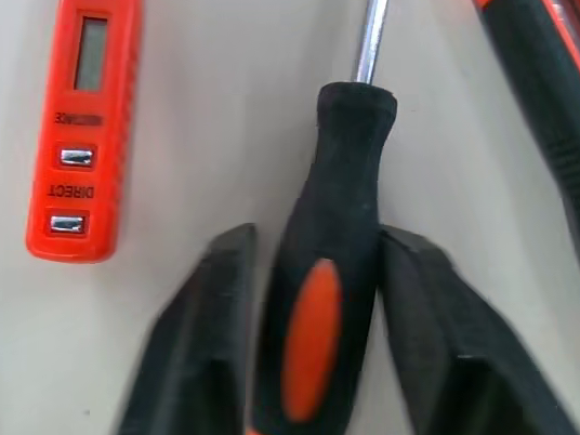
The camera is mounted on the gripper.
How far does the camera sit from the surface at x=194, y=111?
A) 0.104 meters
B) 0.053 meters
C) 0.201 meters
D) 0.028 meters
A)
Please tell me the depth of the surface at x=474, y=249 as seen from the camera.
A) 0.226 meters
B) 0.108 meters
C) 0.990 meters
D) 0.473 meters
B)
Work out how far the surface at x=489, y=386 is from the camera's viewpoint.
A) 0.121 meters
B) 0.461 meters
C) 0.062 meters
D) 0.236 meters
C)
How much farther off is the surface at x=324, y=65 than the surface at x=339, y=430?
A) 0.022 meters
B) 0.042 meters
A)
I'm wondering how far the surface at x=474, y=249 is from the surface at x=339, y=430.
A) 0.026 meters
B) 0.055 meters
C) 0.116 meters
B)
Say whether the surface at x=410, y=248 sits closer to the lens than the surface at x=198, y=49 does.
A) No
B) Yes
B)
